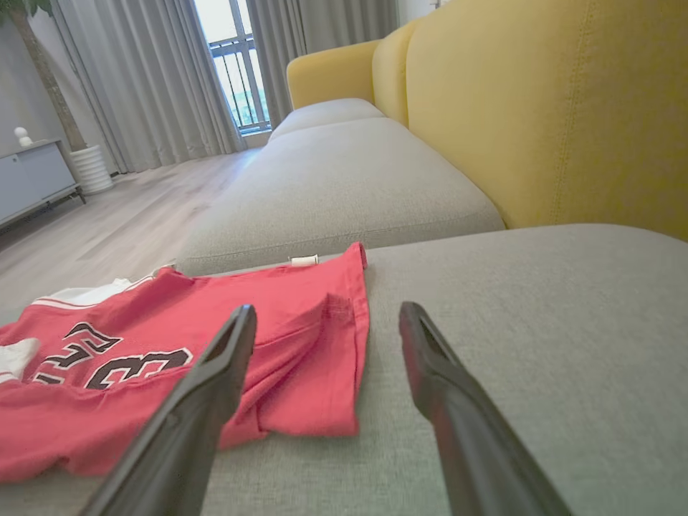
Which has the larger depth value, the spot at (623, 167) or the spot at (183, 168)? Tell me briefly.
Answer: Probably the spot at (183, 168).
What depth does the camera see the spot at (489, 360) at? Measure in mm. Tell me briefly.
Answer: Roughly 223 mm from the viewpoint.
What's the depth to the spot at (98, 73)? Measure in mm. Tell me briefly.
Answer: Estimated at 3213 mm.
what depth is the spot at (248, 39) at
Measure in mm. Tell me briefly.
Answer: Approximately 3302 mm.
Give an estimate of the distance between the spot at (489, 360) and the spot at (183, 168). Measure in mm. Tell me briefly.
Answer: I'd say 3578 mm.
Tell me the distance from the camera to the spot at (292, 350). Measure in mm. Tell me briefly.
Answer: Looks like 214 mm.
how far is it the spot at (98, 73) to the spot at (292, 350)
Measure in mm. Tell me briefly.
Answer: Close to 4147 mm.
